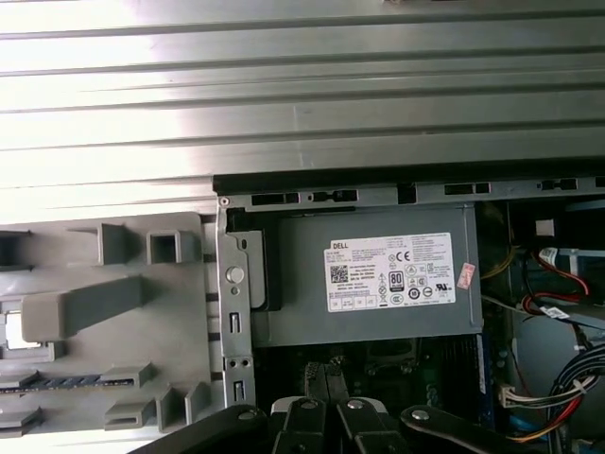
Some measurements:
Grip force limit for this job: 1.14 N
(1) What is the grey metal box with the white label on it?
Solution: It is a Dell computer power supply.
(2) depth from camera for the spot at (315, 263)
Measure in millimetres. A rough figure will do.
Solution: 225 millimeters
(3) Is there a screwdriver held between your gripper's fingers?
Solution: No, there isn't.
(4) Depth-wise, which is further back, the power supply located at (378, 285) or the spot at (538, 254)?
Solution: the spot at (538, 254)
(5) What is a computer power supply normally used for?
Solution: It converts mains electricity into the lower voltages that a computer's parts need.
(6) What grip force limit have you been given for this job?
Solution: The grip force limit for this job is 1.14 N.
(7) Which one's nearer, the spot at (22, 206) or the spot at (564, 295)?
Solution: the spot at (564, 295)
(8) Answer this for the image: the spot at (526, 86) closer to the camera than the spot at (416, 428)? Answer yes or no.
Solution: no
